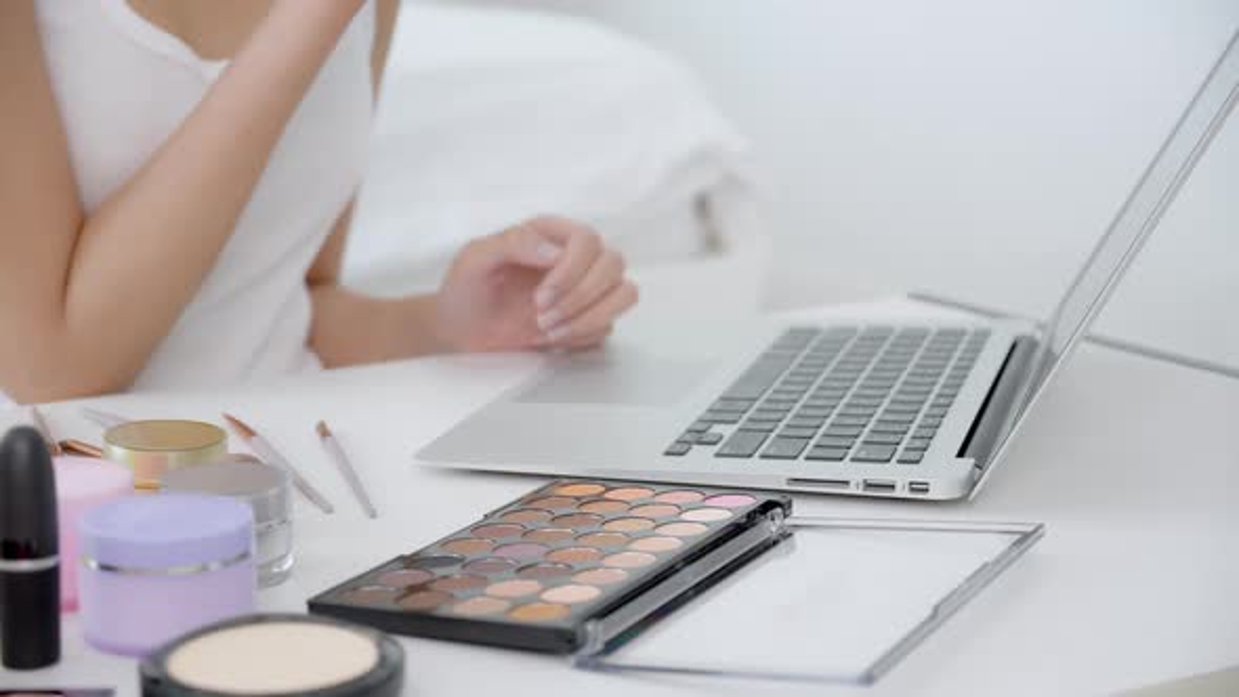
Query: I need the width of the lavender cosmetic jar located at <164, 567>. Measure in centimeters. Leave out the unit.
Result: 6.0
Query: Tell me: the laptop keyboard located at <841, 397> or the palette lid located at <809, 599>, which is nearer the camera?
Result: palette lid
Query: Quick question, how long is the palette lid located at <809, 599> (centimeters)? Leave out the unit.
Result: 16.4
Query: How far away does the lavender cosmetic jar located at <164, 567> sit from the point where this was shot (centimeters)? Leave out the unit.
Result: 80.1
